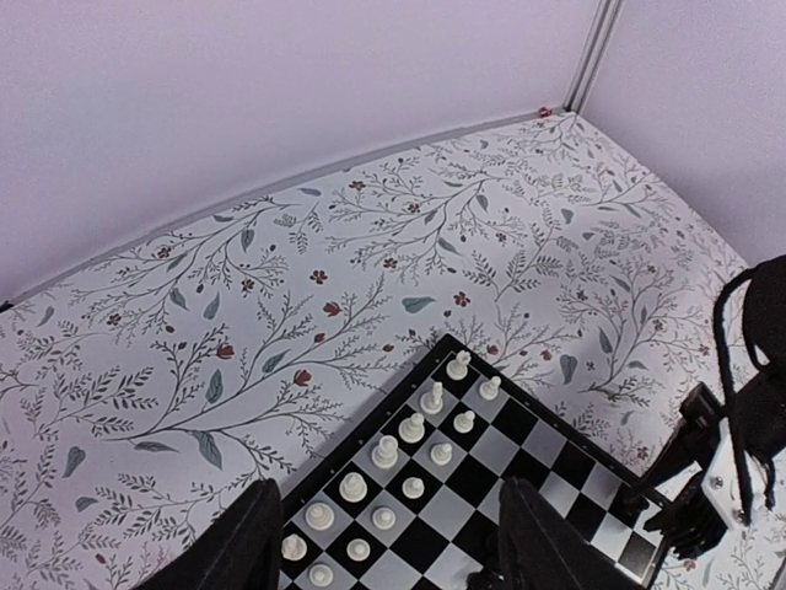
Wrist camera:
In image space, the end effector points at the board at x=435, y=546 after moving down.
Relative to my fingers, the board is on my right.
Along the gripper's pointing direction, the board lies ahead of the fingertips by 3.6 in.
